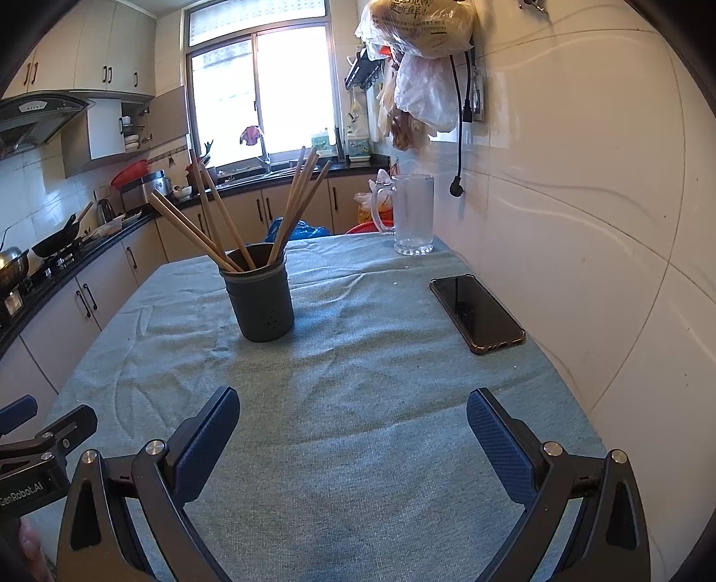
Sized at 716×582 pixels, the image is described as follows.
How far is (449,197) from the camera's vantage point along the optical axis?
2.410ft

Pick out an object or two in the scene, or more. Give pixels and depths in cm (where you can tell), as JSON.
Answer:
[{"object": "phone", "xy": [477, 314], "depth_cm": 33.6}, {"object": "glass mug", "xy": [412, 215]}]

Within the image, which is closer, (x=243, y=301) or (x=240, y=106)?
(x=243, y=301)

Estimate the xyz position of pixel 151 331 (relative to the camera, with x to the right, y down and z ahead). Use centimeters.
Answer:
(-32.9, 3.6, 36.0)

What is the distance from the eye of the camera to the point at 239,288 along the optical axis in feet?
0.939

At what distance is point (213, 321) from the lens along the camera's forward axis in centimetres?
37.6

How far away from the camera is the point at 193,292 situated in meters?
0.460

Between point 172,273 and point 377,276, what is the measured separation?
0.477m

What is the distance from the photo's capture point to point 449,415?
227mm

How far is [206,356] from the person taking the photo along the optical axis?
0.312 meters

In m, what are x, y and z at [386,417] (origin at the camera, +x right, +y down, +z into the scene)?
(0.031, 0.096, 0.233)

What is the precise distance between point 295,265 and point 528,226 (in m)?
0.454

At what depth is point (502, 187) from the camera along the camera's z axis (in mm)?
476

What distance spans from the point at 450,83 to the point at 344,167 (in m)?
0.992

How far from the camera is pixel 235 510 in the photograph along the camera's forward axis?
6.22 inches

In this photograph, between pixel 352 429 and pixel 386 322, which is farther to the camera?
pixel 386 322

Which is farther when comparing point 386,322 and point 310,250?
point 310,250

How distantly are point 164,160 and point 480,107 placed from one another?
7.033ft
